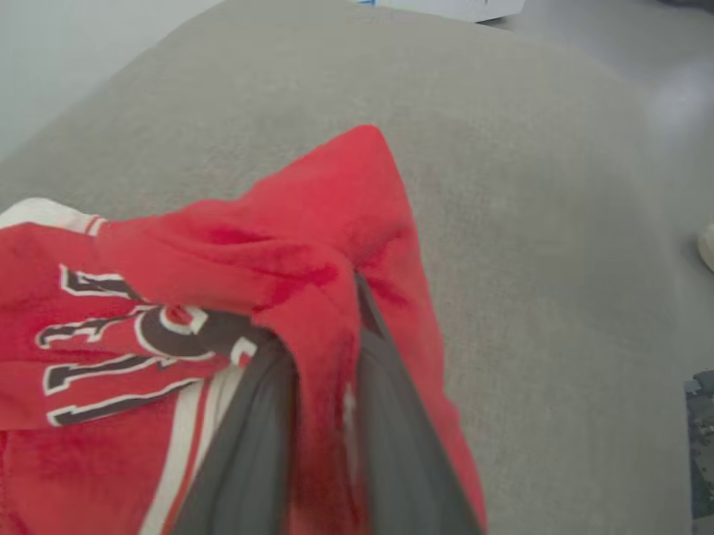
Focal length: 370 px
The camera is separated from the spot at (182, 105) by 11.9in.
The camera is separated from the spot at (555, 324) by 8.0in.
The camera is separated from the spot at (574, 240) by 9.4in.
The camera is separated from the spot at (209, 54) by 14.2in.
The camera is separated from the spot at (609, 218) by 10.0in.
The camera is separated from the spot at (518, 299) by 8.2in.
